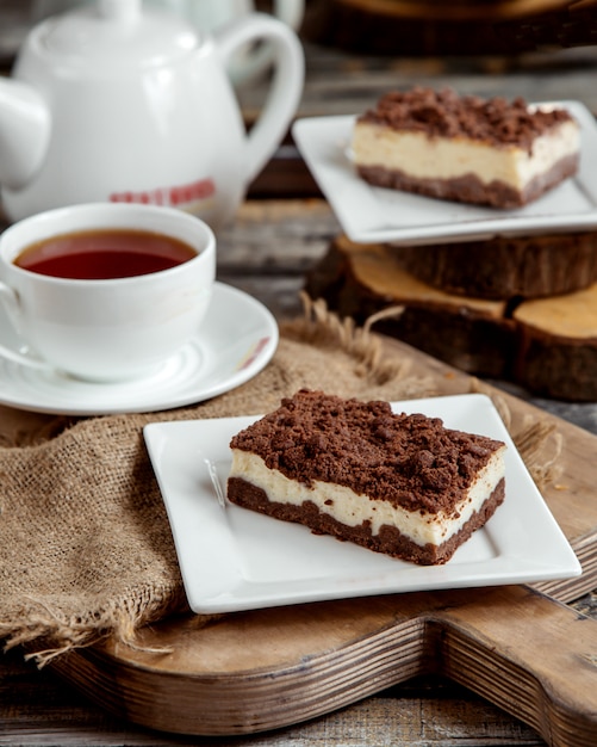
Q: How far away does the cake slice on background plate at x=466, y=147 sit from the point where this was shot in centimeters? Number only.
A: 89.2
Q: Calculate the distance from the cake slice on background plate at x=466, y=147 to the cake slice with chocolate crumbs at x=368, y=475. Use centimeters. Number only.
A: 29.0
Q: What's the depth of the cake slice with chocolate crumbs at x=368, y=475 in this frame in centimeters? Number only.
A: 64.9
